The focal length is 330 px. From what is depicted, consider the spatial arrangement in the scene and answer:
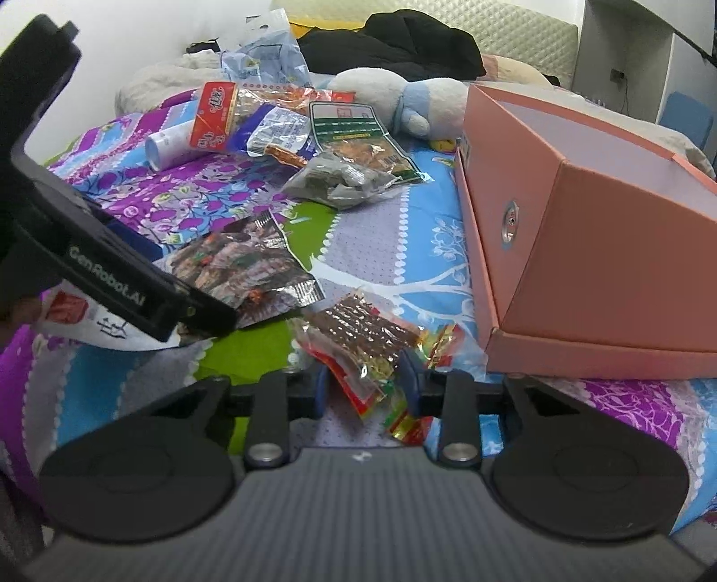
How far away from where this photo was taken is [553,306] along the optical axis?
0.140 meters

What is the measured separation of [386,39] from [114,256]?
3.139ft

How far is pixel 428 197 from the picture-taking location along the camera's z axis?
332mm

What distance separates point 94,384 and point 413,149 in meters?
0.451

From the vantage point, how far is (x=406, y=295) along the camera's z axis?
0.226 metres

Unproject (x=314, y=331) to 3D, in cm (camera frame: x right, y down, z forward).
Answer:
(-2.2, 2.4, 14.3)

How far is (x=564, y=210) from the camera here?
0.365ft

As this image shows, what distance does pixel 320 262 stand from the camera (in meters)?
0.244

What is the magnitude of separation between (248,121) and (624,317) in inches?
16.14

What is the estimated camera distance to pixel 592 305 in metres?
0.135

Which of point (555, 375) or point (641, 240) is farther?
point (555, 375)

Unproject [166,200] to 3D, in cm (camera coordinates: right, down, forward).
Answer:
(-20.5, -7.9, 29.4)

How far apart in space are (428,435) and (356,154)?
1.042 ft

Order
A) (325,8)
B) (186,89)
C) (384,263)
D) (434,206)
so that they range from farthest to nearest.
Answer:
(325,8)
(186,89)
(434,206)
(384,263)

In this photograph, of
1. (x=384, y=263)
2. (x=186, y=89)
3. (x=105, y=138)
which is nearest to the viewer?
(x=384, y=263)

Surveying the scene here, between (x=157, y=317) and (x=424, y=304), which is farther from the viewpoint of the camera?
(x=424, y=304)

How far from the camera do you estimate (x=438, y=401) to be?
9.1cm

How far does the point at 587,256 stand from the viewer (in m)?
0.120

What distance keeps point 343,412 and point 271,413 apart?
86 millimetres

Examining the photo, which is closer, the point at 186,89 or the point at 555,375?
the point at 555,375

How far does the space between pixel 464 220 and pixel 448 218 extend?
0.073 ft

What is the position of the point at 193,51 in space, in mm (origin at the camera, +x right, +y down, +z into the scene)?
(-972, -1288, 1385)

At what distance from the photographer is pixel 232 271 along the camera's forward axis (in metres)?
0.203
